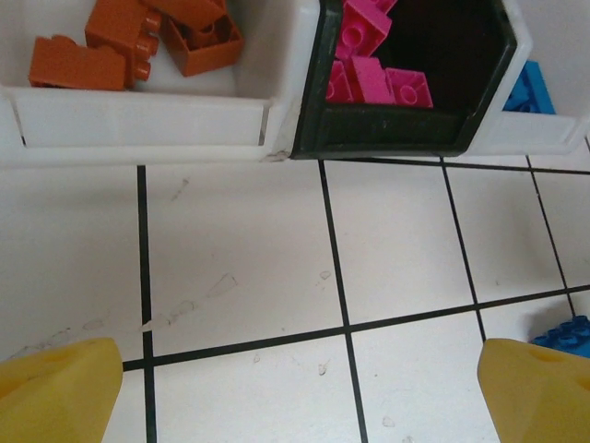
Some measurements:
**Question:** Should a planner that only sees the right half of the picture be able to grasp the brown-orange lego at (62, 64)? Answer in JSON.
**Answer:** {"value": "no"}

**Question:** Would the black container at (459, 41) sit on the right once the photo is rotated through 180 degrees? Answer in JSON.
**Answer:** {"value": "no"}

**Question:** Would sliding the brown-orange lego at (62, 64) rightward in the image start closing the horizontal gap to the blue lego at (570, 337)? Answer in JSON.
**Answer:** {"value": "yes"}

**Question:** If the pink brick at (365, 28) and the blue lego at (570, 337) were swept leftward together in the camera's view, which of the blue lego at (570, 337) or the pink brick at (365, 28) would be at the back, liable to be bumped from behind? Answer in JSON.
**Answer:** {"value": "the blue lego"}

